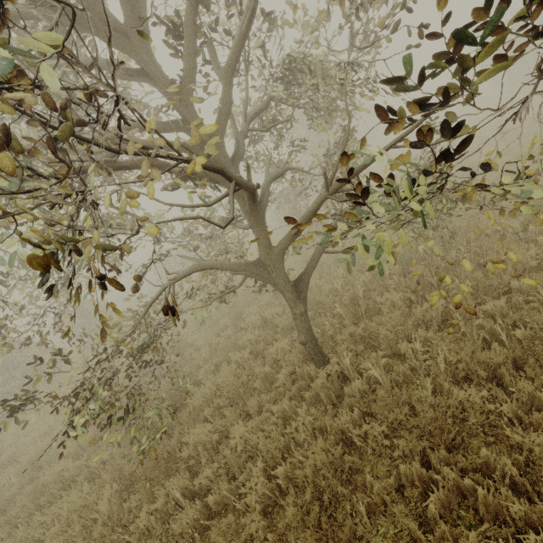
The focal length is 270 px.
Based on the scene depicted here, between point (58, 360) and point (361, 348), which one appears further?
point (58, 360)

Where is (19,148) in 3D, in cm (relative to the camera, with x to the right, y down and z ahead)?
(-110, -54, 119)

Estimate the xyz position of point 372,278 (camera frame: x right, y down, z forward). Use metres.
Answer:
(2.35, 0.17, 6.30)

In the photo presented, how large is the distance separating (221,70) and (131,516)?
6.54 metres

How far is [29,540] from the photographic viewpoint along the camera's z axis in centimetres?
478

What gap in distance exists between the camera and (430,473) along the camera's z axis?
9.17 ft

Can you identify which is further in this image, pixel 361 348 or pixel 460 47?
pixel 361 348

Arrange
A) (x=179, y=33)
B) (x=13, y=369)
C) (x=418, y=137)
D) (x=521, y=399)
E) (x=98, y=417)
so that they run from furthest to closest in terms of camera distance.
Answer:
(x=13, y=369)
(x=98, y=417)
(x=179, y=33)
(x=521, y=399)
(x=418, y=137)

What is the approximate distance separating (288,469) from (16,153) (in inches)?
170

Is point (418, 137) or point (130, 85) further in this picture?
point (130, 85)

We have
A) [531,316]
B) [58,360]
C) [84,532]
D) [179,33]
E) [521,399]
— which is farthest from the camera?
[58,360]

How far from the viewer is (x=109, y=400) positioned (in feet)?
13.1

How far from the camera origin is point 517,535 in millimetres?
2135

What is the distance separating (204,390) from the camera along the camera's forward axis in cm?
579

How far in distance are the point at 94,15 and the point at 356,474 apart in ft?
20.7

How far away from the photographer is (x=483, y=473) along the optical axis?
2.75m

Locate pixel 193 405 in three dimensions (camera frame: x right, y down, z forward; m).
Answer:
(-1.62, 2.80, 5.66)

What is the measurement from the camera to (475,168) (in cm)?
991

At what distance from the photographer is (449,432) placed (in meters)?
3.11

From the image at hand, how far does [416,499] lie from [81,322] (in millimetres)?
16810

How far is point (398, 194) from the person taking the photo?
1330mm

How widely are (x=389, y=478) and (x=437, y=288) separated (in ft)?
11.4

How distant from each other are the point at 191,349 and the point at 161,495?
4.30 metres
